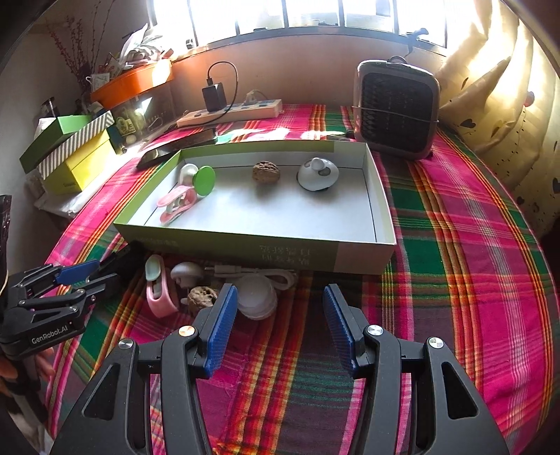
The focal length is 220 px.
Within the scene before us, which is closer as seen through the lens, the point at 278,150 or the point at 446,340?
the point at 446,340

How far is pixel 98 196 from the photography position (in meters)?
0.297

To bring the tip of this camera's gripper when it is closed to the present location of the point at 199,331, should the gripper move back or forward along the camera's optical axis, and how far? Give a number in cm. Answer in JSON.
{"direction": "back", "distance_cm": 5.4}

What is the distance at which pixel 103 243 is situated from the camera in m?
0.205

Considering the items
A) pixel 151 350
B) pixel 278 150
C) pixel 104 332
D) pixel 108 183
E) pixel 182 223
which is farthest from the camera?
pixel 108 183

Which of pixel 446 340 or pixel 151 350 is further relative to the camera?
pixel 446 340

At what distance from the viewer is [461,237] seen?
15.3cm

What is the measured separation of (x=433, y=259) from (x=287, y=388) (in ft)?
0.487

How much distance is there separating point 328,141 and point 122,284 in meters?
0.256

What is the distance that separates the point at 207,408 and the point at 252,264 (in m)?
0.107

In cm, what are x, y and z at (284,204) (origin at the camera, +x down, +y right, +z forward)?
(-2.9, 0.6, 20.4)

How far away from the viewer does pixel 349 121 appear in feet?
1.188

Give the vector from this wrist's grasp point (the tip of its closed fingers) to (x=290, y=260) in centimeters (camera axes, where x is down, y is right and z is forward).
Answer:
(-1.9, 0.7, 1.5)

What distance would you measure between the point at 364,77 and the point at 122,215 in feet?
1.035

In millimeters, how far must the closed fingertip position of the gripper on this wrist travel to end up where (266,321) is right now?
22

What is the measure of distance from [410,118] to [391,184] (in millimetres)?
96

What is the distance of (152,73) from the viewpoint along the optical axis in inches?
15.17

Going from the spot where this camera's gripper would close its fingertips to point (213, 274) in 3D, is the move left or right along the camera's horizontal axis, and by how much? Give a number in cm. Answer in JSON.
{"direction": "left", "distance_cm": 4.7}

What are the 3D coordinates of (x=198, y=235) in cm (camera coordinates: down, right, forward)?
(0.0, -5.6, 14.5)

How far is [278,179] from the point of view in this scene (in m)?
0.219

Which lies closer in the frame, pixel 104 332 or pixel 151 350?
pixel 151 350

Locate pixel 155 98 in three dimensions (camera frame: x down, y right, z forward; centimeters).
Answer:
(-40.2, -36.2, 46.4)

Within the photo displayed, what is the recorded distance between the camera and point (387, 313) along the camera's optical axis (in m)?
0.125

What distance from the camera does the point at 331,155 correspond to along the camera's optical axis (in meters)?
0.227

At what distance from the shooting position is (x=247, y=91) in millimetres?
503

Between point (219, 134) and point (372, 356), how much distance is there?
0.418m

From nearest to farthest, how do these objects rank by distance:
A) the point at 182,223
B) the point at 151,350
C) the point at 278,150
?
the point at 151,350 < the point at 182,223 < the point at 278,150
